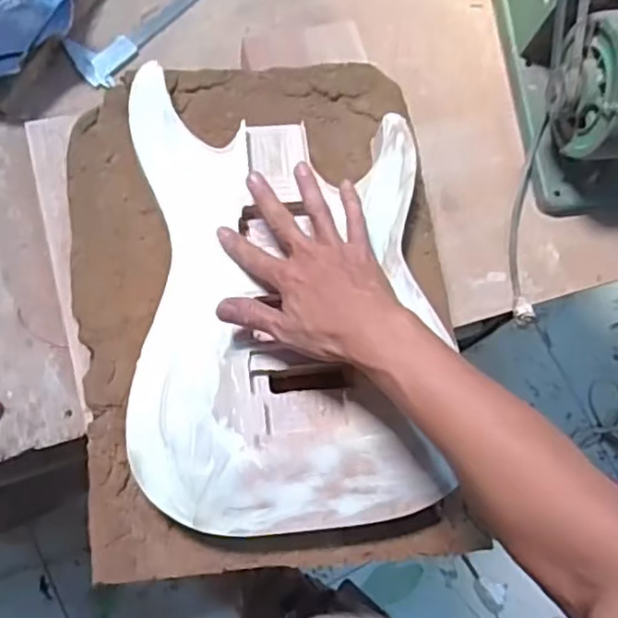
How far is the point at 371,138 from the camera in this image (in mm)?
689

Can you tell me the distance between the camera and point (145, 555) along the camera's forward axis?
0.552m

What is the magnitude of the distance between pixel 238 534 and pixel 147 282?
25.0cm

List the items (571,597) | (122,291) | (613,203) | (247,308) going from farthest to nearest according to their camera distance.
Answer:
(613,203)
(122,291)
(247,308)
(571,597)

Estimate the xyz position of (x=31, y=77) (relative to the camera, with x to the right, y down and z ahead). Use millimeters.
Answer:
(-325, -265, 782)

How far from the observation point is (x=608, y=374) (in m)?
1.540

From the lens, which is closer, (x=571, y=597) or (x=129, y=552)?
(x=571, y=597)

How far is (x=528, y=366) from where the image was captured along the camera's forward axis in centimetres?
152.6

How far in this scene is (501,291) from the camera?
790 millimetres

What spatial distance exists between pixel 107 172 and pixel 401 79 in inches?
15.61

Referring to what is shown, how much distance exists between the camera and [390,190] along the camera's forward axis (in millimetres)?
637

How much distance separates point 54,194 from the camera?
708 millimetres

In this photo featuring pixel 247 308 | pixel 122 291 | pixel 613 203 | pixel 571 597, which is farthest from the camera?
pixel 613 203

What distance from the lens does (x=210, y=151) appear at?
2.033 feet

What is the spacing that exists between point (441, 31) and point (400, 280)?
0.412 m

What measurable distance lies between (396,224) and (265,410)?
214 mm

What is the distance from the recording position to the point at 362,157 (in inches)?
26.99

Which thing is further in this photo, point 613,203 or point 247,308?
point 613,203

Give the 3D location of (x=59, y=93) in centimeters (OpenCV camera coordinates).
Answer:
(-29.5, -24.7, 78.8)

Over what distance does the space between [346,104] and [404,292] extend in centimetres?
21.5

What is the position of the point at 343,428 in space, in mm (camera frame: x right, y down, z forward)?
(28, 105, 562)

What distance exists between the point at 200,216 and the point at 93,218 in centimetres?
11.2
